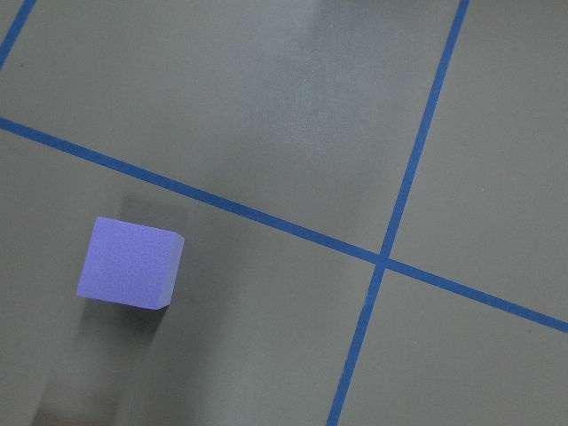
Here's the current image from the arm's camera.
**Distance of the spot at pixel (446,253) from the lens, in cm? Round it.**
around 41 cm

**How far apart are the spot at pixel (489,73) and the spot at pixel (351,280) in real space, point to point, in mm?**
around 268 mm

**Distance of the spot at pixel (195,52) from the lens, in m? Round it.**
around 0.40 m

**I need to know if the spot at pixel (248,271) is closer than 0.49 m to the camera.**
yes

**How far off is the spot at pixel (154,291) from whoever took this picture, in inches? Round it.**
around 12 in

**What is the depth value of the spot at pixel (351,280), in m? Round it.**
around 0.39 m

